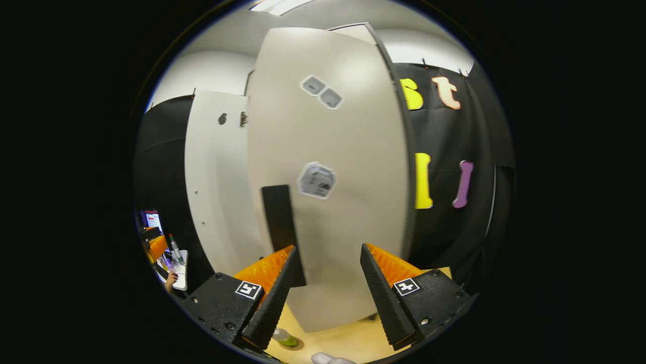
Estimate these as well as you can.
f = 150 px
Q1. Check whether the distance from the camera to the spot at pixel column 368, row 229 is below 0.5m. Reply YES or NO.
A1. YES

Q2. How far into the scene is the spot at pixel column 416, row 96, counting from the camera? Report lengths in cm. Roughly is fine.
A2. I'd say 53cm.

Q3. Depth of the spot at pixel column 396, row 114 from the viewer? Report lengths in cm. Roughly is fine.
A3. Maybe 22cm.

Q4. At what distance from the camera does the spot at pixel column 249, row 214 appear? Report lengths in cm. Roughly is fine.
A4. That's 49cm.

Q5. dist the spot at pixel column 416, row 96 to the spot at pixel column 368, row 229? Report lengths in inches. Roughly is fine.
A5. Around 34in, point to point.

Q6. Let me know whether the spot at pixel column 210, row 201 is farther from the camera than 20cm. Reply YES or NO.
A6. YES

